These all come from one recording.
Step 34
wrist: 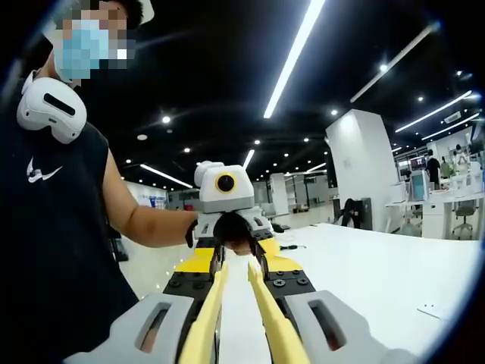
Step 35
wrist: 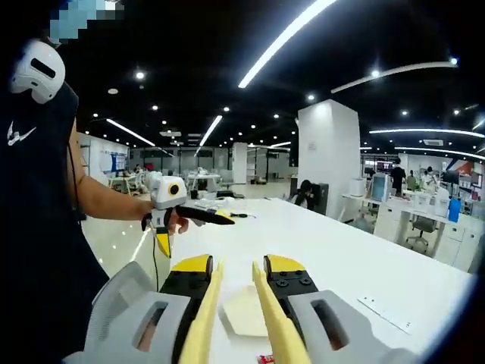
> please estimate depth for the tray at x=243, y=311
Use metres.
0.35 m
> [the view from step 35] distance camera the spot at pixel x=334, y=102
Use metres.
2.36 m
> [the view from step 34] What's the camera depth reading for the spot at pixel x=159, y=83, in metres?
1.77 m
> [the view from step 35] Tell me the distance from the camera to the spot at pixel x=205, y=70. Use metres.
2.17 m
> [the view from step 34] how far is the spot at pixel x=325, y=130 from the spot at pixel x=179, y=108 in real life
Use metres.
3.20 m
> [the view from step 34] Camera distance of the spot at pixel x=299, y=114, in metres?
2.86 m
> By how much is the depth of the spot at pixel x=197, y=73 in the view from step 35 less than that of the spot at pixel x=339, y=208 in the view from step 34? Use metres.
0.81 m
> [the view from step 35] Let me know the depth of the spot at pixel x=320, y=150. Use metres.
2.75 m
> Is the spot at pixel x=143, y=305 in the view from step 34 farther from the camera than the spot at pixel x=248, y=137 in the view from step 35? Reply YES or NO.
NO
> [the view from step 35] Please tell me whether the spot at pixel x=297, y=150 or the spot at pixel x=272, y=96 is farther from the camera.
the spot at pixel x=297, y=150
